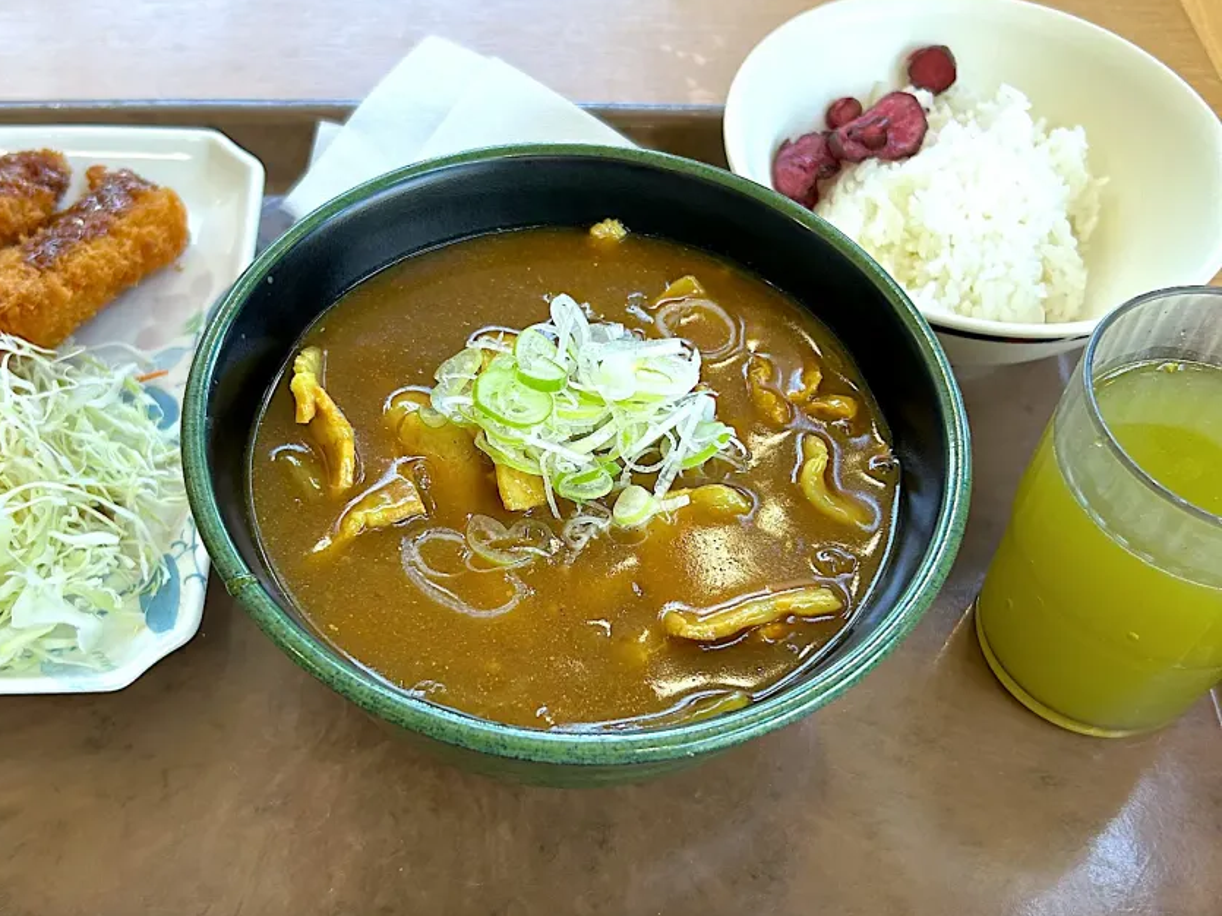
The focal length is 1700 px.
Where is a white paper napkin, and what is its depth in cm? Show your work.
Position in the image: (441, 120)
Edges: (315, 149), (558, 94)
Apparent span = √((558 − 315)² + (149 − 94)²) = 249 px
Real span ≈ 7.4 cm
Distance = focal length × real span ÷ apparent span = 1700 × 7.4 ÷ 249 = 50.5 cm
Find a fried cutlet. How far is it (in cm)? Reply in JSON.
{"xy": [72, 264], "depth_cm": 48.5}
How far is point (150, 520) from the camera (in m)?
0.450
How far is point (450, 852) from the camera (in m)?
0.386
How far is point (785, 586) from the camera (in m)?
0.380
